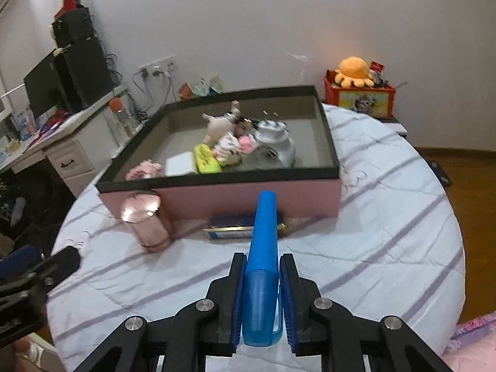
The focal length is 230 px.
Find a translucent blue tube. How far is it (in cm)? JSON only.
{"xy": [262, 314], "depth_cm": 9.0}
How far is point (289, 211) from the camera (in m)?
0.228
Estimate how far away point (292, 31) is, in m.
0.924
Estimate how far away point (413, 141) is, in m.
1.301
